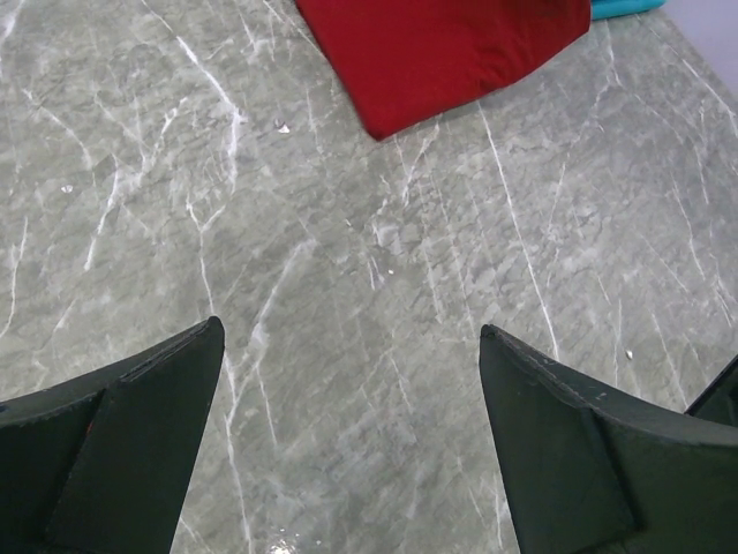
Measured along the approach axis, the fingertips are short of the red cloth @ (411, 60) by 14.5 in.
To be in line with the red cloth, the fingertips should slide 1.7 in right.
